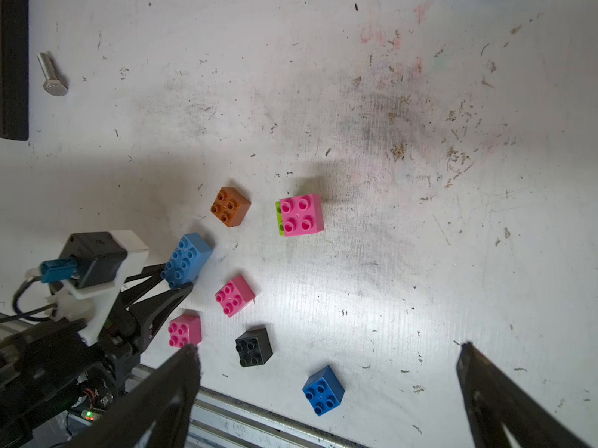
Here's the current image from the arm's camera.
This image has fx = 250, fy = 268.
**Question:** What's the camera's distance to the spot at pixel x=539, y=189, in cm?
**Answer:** 18.9 cm

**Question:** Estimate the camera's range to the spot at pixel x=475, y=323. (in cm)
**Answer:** 21.8 cm

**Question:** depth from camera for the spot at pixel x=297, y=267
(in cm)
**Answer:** 28.8 cm

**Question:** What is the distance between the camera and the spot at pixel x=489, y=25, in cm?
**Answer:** 19.6 cm

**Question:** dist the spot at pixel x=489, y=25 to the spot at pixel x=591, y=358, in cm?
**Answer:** 28.0 cm

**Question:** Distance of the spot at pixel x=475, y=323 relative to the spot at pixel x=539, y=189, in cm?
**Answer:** 12.4 cm

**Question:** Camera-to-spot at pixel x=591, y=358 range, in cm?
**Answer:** 18.4 cm

